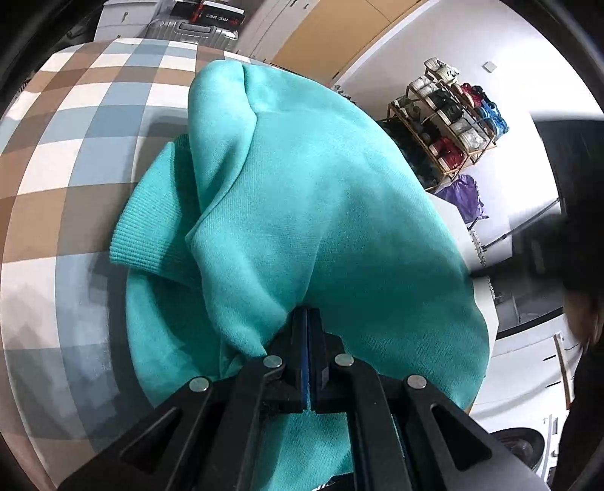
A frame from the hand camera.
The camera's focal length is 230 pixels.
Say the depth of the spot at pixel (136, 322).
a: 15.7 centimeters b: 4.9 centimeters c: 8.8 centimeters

c

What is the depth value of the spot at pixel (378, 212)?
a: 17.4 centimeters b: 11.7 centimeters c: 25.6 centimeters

b

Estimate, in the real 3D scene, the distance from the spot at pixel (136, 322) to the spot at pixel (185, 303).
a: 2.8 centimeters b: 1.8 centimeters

a

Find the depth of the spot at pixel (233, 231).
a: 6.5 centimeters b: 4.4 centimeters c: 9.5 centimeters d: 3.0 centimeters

c

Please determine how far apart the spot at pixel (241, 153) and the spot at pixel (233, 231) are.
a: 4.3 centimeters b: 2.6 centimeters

a

